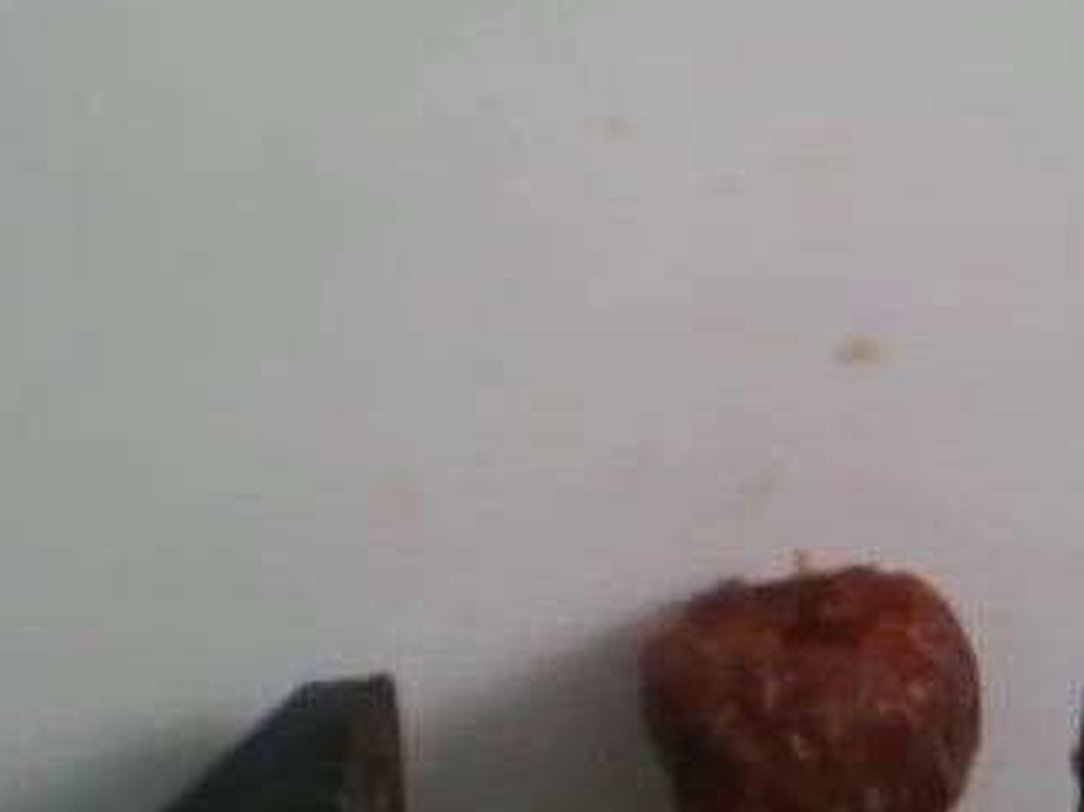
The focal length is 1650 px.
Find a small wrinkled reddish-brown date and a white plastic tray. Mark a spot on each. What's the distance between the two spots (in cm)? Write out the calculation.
Small wrinkled reddish-brown date: at (817, 699), depth ≈ 11.5 cm
White plastic tray: at (317, 119), depth ≈ 12.5 cm
Difference across the image ≈ 5.6 cm
Depth difference = 12.5 − 11.5 = 1.0 cm
Straight-line distance = √(difference across the image² + depth difference²) = √(5.6² + 1.0²) = 5.7 cm
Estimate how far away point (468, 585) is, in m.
0.129
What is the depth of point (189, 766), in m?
0.126
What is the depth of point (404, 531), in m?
0.128
